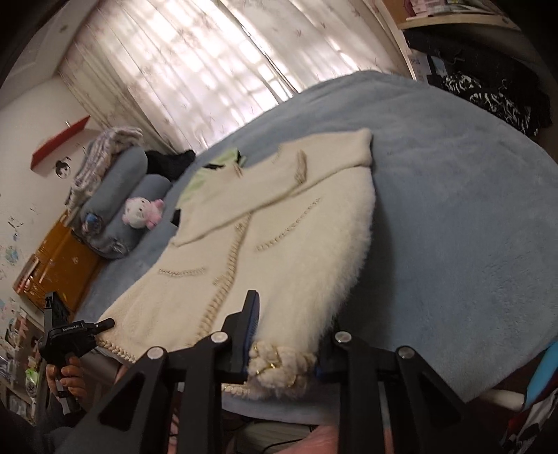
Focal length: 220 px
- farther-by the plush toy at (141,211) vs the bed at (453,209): 69.4 centimeters.
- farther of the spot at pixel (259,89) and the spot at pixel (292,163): The spot at pixel (259,89).
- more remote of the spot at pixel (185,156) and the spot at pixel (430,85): The spot at pixel (185,156).
